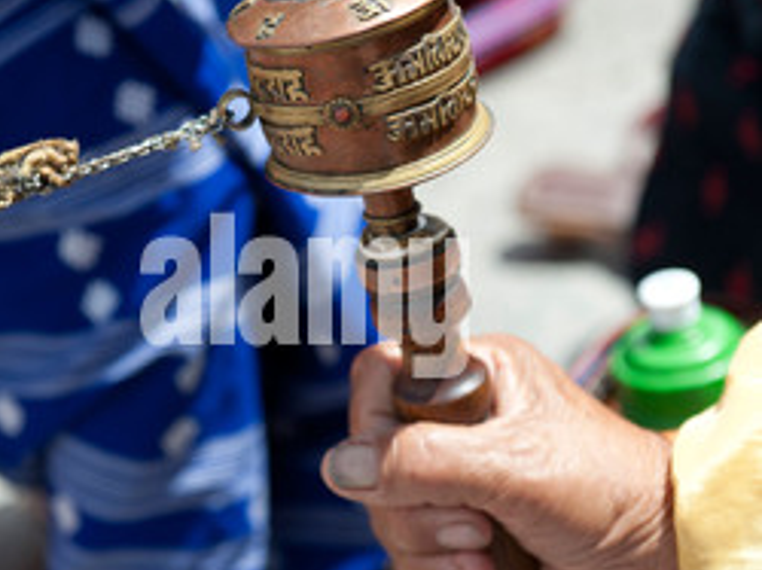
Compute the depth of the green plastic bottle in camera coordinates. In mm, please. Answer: 1062 mm
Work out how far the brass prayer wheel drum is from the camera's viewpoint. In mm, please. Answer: 824 mm
